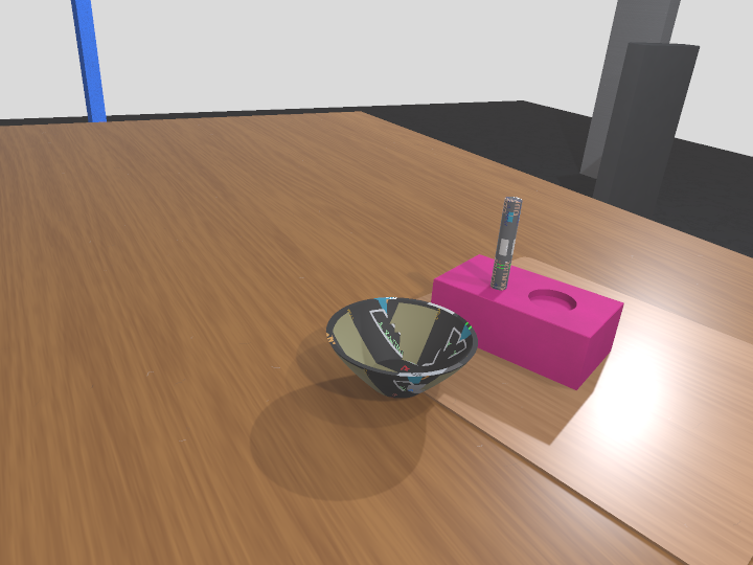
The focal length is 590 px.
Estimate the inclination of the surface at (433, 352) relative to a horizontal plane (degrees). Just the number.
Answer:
49
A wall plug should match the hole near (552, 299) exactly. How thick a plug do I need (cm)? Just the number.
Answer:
3
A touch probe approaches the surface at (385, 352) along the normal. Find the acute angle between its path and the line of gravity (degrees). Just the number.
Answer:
48
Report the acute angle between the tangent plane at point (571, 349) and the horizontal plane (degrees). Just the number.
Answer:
90
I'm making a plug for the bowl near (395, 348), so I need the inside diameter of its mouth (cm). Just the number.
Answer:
9
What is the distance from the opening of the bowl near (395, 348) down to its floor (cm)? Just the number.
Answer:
3
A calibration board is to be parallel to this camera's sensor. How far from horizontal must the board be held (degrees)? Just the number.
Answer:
64
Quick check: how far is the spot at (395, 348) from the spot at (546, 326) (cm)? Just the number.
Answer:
10
